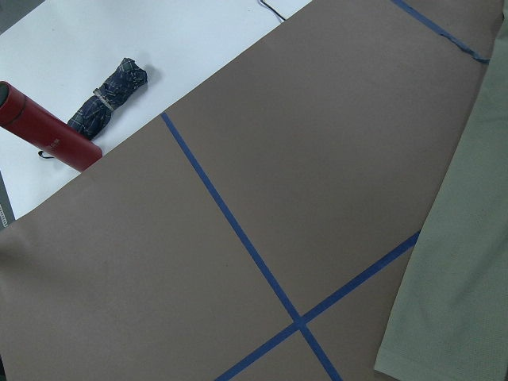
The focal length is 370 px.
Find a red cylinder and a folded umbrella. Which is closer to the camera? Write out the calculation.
Red cylinder: at (44, 122), depth ≈ 65.1 cm
Folded umbrella: at (107, 98), depth ≈ 78.8 cm
Compare the depths: 65.1 < 78.8
Closer to the camera: red cylinder
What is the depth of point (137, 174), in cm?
59.2
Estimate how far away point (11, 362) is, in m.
0.536
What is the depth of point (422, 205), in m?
0.453
